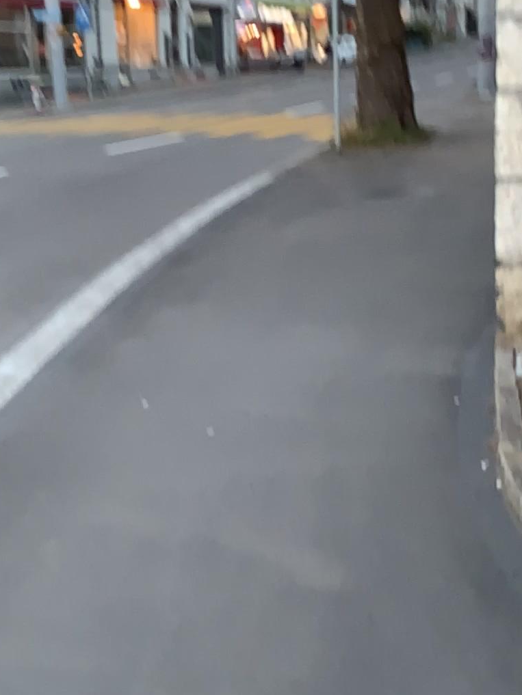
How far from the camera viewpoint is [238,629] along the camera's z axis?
2.82 m

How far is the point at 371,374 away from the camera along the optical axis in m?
4.63

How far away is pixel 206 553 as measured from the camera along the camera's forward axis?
323 centimetres

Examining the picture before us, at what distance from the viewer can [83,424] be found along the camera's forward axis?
4308 millimetres

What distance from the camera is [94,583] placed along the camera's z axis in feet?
10.2

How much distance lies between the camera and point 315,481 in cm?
366

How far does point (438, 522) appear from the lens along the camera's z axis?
3.31 meters

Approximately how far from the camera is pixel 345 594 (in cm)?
294
